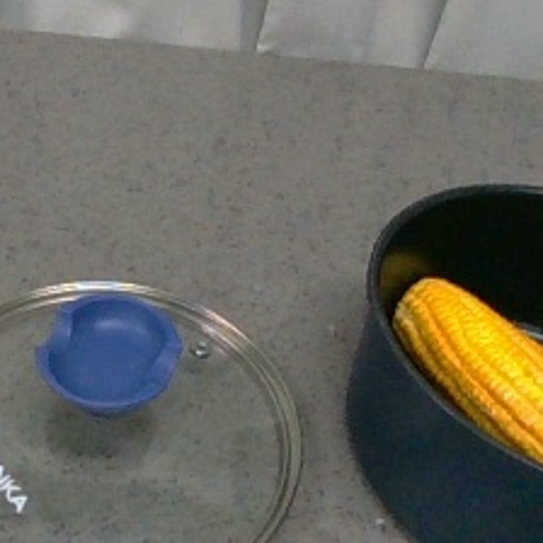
As a shutter curtain closes across the frame starting from the right, which is hidden last, the lid knob near 112,350 or the corn near 495,372?
A) the lid knob
B) the corn
A
If the lid knob near 112,350 were moved to the other side of the corn near 495,372, which way would it travel in the picture, right or left?
A) right
B) left
A
